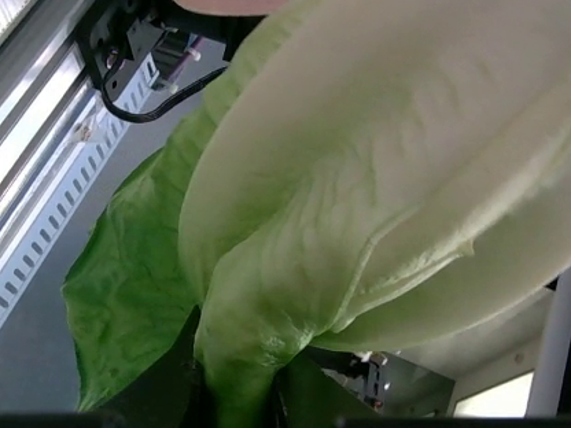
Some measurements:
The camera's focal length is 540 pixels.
The camera's distance to pixel (374,44) comes out to 10 cm.
Looking at pixel (13,96) and pixel (519,107), the camera sits closer to pixel (519,107).
The camera's distance to pixel (551,21) comes out to 11 cm.
